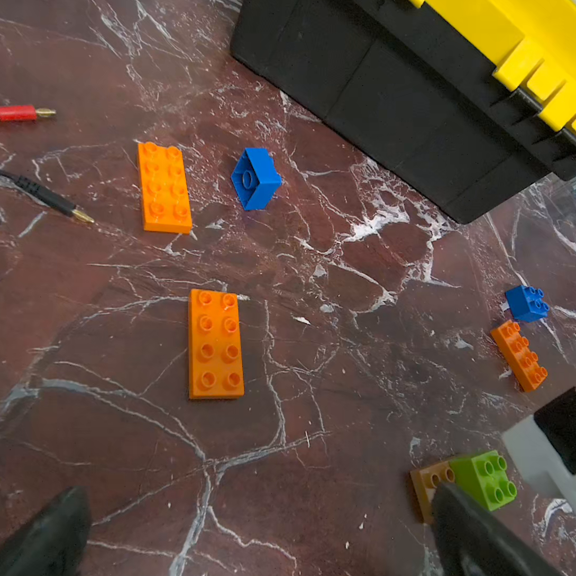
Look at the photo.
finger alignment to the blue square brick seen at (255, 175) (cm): left 0 / up 4
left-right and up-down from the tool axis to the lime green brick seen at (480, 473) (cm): right 15 / down 12
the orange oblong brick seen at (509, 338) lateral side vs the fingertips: right
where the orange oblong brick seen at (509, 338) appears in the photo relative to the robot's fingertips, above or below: above
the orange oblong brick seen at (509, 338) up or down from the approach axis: down
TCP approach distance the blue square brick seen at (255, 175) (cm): 22
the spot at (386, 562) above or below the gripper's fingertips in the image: below
